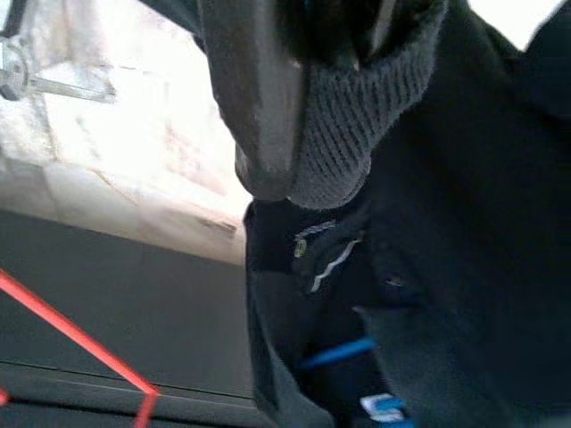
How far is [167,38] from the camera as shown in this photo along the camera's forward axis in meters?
0.736

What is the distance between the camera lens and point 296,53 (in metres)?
0.066

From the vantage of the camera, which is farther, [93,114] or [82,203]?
[82,203]

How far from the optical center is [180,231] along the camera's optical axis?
1178 millimetres

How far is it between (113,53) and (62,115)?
0.244 metres

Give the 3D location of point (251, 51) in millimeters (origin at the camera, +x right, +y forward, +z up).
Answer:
(-7, 70, 34)

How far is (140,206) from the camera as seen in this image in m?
1.102

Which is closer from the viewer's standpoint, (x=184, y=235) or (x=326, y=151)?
(x=326, y=151)

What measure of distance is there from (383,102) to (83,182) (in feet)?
3.772

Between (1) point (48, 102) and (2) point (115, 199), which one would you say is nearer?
(1) point (48, 102)

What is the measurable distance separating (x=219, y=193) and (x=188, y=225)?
0.187 metres

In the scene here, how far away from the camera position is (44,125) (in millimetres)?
905

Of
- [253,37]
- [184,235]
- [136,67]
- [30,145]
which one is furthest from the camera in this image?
[184,235]

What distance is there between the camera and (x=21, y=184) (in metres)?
1.045

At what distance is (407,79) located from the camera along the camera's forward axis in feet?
0.201

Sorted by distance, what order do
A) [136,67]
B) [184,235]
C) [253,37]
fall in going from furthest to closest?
1. [184,235]
2. [136,67]
3. [253,37]

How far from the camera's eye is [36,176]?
1024mm

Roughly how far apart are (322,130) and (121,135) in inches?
38.27

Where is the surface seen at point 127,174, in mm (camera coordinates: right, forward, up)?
(-451, 1010, 129)

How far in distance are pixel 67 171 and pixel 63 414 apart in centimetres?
63.1

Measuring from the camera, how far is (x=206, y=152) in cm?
94.1

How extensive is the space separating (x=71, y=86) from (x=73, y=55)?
7.7 centimetres

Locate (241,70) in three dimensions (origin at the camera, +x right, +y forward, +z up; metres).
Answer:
(-0.009, 0.075, 0.031)
